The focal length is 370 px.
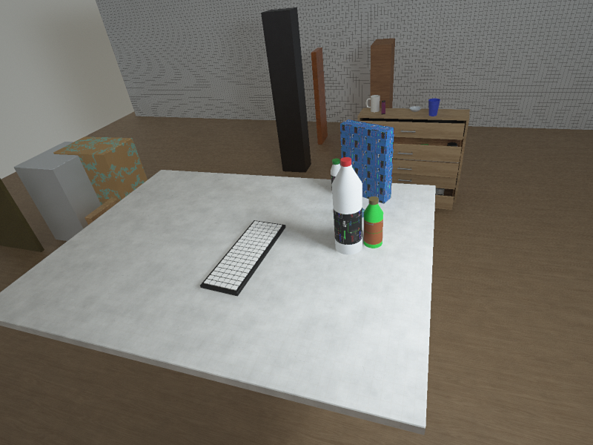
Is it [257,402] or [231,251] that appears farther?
[257,402]

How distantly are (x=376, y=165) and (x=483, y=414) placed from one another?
119.1 centimetres

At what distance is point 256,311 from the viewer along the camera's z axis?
102.2cm

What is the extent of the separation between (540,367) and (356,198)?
1.411m

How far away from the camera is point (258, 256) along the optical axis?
1.197 metres

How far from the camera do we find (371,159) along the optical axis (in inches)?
52.94

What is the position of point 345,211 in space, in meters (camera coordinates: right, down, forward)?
(0.143, -0.034, 1.091)

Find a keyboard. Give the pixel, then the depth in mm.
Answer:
(243, 258), 1196 mm

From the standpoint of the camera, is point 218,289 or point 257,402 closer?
point 218,289

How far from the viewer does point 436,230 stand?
270.4 cm

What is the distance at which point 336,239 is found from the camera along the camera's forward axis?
3.878ft

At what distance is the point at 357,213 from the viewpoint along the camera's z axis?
1105mm

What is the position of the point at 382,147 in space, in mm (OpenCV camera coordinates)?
(298, -262, 1290)

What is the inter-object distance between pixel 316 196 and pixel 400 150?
1.486 metres

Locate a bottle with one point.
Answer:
[373,224]

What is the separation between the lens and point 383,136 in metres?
1.264

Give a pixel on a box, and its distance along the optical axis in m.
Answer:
[370,156], 1.343 m

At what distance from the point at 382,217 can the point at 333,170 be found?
1.229 ft

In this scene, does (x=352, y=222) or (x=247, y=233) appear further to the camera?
(x=247, y=233)

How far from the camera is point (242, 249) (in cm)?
123.5
